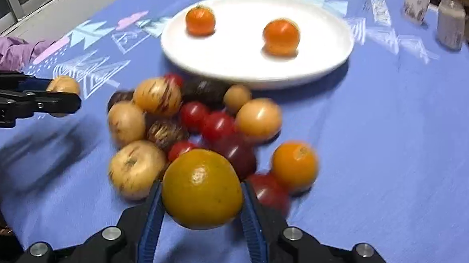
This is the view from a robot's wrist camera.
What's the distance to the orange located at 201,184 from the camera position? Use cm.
I'd say 9.4 cm.
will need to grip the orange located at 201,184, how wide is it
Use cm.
3.3 cm or so.
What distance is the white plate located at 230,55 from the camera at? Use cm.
Looks like 30.3 cm.
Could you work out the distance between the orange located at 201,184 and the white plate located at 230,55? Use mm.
Somewhere around 240 mm.
